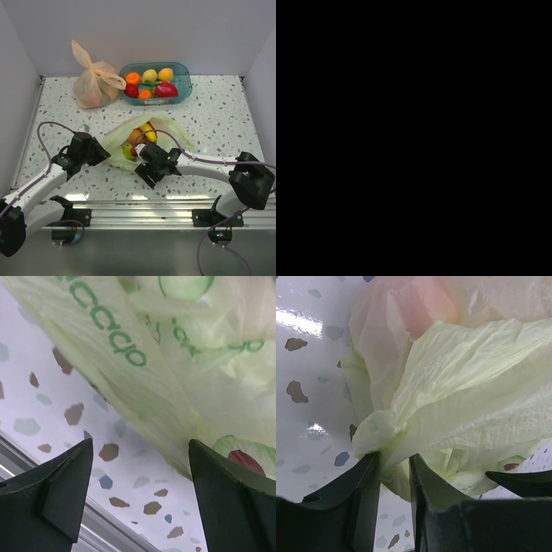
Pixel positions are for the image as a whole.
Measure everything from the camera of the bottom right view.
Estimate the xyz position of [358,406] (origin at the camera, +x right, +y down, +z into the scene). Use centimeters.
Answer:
(-4.9, -0.6, 19.8)

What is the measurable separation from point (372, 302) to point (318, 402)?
8.8cm

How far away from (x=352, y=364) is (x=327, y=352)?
0.069 ft

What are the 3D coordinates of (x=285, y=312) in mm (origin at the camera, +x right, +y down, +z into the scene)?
(-89, -71, 152)

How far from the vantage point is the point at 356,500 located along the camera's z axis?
0.249ft

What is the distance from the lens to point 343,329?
0.18 meters

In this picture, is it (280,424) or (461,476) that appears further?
(461,476)

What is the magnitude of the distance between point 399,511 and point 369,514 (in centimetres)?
18.1

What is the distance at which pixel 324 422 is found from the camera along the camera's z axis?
0.613 feet

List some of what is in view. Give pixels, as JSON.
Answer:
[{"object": "green film", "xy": [477, 391]}]

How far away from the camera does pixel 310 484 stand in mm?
192

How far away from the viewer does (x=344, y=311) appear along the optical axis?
0.18 meters

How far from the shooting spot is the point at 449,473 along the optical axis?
246 mm

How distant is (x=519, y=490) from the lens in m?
0.28

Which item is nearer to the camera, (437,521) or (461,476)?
(437,521)

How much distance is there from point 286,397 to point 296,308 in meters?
0.07

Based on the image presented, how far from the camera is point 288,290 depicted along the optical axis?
15.1 cm

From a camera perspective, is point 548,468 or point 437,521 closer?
point 437,521
